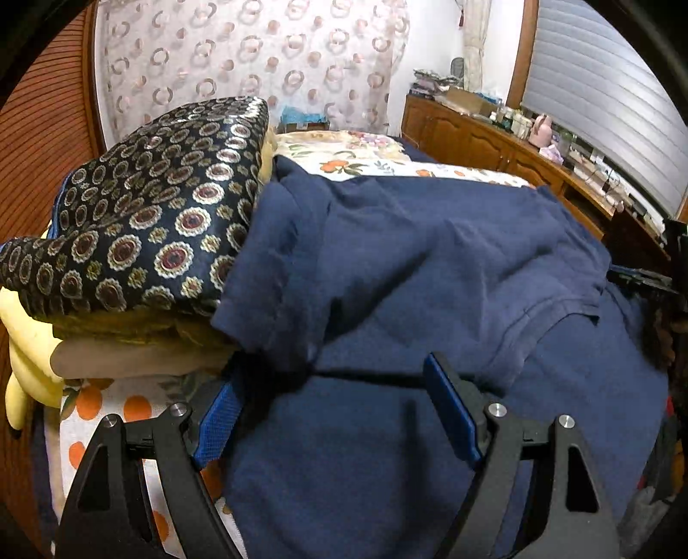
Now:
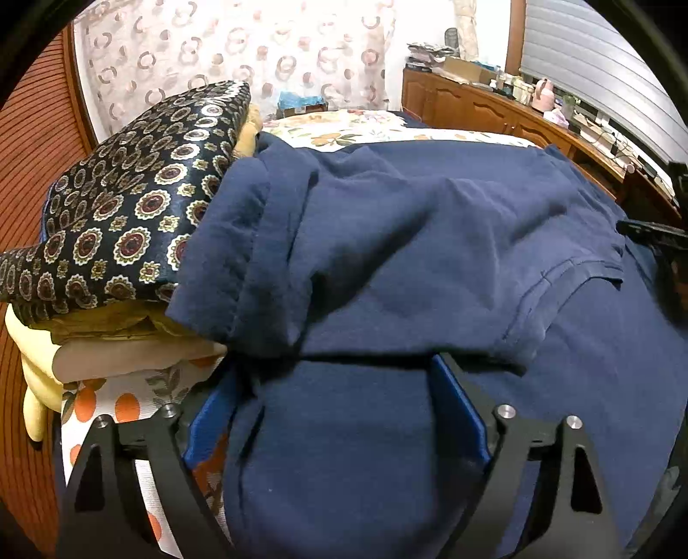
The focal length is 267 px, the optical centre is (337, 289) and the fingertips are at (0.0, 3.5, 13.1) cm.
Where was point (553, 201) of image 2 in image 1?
[540, 242]
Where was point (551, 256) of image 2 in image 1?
[533, 294]
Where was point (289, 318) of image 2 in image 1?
[309, 338]
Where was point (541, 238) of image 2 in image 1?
[526, 276]
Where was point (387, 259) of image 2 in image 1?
[392, 291]
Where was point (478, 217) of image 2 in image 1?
[472, 257]
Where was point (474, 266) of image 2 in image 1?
[466, 301]
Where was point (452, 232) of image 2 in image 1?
[448, 270]
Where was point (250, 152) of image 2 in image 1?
[268, 174]
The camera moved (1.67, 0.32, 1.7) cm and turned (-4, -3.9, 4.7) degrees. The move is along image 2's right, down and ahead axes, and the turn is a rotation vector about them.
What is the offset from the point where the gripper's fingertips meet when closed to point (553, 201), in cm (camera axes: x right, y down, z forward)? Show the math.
Same point in image 1: (540, 242)
Lens distortion: too large to triangulate
Estimated depth: about 18.7 cm
Right of the camera: about 21.3 cm
Down from the camera: about -8.7 cm
From the fingertips = (right, down, depth) - fingertips = (21.3, -8.7, 18.7) - (0.0, 3.5, 13.1) = (21.3, -12.2, 5.6) cm
Between the fingers? no
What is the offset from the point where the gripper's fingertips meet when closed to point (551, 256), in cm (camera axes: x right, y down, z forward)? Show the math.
Same point in image 1: (533, 294)
Lens distortion: too large to triangulate
Estimated depth: about 15.5 cm
Right of the camera: about 16.4 cm
Down from the camera: about -2.5 cm
From the fingertips = (right, down, depth) - fingertips = (16.4, -2.5, 15.5) - (0.0, 3.5, 13.1) = (16.4, -6.0, 2.4) cm
Between the fingers? no
